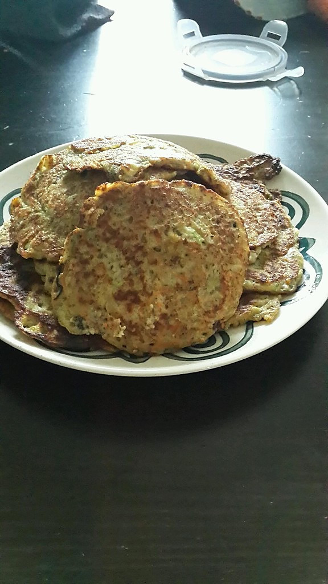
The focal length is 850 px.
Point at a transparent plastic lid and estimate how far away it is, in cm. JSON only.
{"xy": [236, 53], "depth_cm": 90.6}
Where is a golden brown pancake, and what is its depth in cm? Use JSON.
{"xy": [82, 179], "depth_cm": 54.8}
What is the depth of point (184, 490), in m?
0.49
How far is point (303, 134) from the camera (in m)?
0.77
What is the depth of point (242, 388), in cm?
52.6
